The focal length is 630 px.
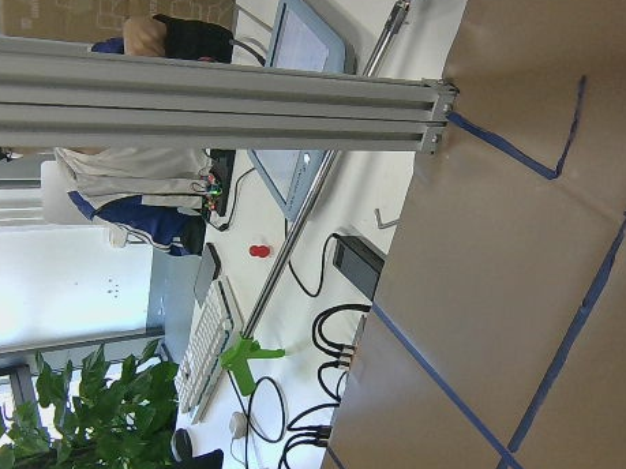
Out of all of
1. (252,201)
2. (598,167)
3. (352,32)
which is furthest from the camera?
(252,201)

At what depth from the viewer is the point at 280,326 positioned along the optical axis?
1.12m

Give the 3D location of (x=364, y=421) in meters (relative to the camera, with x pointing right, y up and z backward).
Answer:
(0.063, -0.230, -0.767)

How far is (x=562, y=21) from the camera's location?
496 millimetres

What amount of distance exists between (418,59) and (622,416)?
1.531 ft

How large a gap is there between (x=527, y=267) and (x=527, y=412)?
0.419 feet

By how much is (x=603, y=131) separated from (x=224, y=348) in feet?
3.25

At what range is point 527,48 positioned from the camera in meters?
0.53

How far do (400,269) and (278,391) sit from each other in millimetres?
537

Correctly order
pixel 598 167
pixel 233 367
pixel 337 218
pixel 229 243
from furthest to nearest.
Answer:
1. pixel 229 243
2. pixel 233 367
3. pixel 337 218
4. pixel 598 167

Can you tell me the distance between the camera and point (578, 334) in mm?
495

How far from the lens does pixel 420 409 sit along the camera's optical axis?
673 millimetres

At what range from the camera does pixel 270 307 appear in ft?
3.76

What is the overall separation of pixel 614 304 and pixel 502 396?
149 millimetres

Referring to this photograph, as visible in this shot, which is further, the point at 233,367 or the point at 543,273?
the point at 233,367

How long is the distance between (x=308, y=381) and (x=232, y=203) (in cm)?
40.3

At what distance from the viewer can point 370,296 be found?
82.1 centimetres

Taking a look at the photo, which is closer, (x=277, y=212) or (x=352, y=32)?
(x=352, y=32)

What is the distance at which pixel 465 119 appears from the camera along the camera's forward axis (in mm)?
588

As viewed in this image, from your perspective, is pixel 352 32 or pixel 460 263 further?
pixel 352 32

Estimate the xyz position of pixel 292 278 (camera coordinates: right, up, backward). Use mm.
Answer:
(-34, -75, -1065)

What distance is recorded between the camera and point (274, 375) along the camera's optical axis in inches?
45.40

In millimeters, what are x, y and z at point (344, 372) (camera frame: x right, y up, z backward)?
(43, -191, -867)
